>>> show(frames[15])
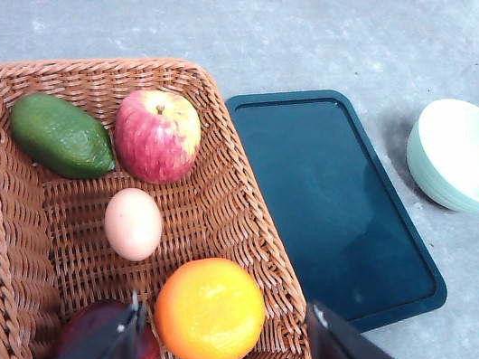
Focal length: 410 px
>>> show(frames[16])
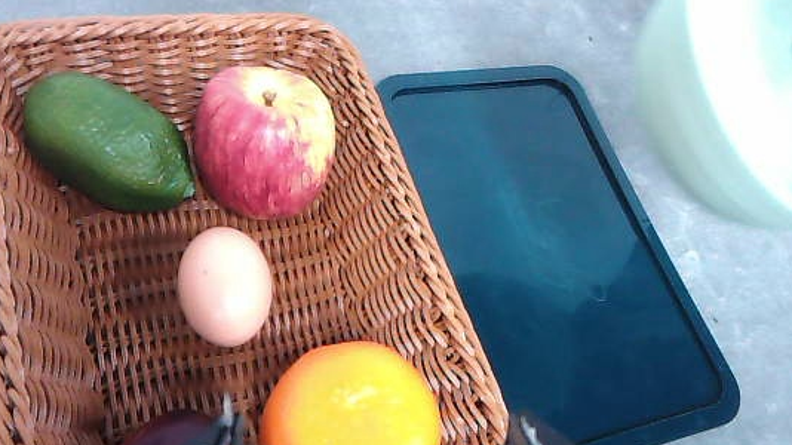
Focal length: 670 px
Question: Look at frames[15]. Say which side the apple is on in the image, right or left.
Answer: left

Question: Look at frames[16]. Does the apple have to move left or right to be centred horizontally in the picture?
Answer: right

